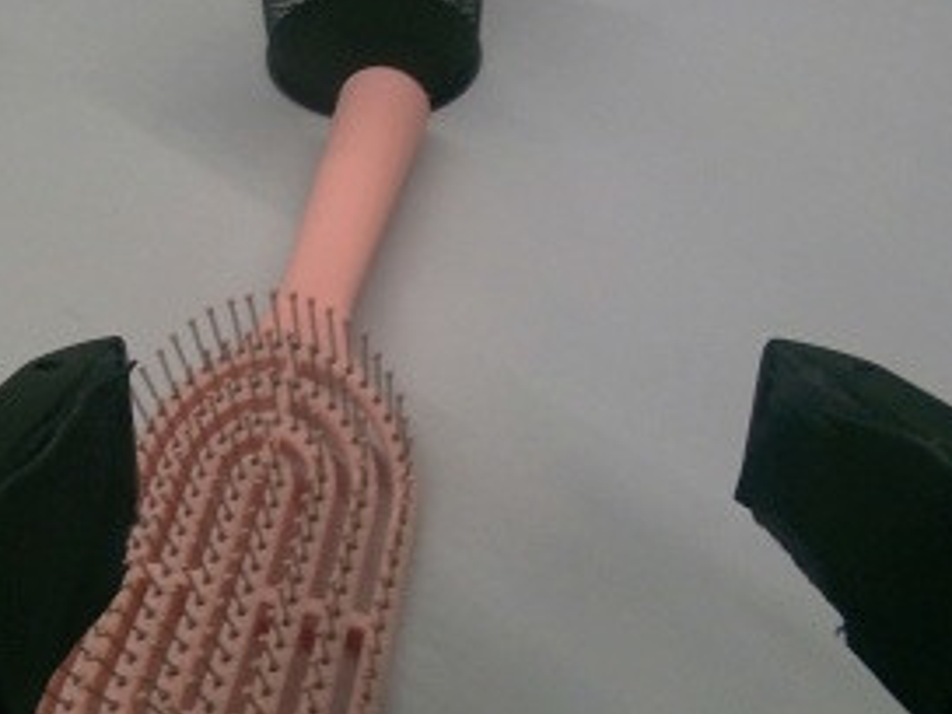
- Slicing the image top to bottom at a point between the hairbrush and the pink handle, would the pink handle be in the right or left half?
- right
- In a mirrored copy of this image, which would be further right, the hairbrush or the pink handle?
- the hairbrush
